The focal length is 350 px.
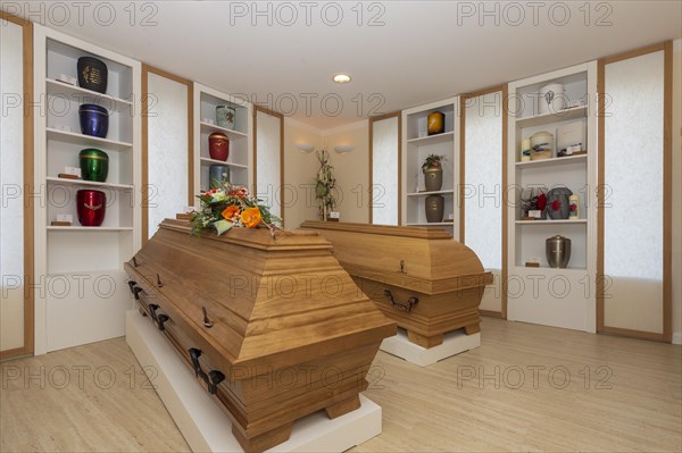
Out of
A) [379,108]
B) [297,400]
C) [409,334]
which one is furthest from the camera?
[379,108]

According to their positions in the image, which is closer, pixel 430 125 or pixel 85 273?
pixel 85 273

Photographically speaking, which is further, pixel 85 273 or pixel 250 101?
pixel 250 101

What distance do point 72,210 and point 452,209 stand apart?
3.97 m

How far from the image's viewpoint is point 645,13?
2469mm

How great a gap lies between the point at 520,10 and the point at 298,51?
1750 millimetres

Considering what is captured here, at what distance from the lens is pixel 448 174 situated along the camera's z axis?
4.47 meters

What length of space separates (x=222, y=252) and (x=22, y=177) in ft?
6.53

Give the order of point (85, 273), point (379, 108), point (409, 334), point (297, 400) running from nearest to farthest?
1. point (297, 400)
2. point (409, 334)
3. point (85, 273)
4. point (379, 108)

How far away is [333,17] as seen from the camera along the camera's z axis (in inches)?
102

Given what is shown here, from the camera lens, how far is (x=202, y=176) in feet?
13.2

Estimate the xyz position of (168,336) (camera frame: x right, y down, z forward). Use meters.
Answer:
(-1.01, 0.65, 2.04)

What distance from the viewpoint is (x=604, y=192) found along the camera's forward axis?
3.12m

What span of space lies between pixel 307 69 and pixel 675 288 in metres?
3.73

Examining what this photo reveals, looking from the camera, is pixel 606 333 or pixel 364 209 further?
pixel 364 209

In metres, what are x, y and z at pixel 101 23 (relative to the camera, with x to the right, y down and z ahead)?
(-1.80, -1.53, 2.61)

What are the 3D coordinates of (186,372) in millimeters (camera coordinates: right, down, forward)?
(-771, 734, 1743)

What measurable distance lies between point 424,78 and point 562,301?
2.58 metres

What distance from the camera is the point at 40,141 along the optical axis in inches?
102

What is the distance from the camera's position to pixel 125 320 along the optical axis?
9.70 feet

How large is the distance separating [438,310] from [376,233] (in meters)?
0.77

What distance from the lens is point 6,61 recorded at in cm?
246

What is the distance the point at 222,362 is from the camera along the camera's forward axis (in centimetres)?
109
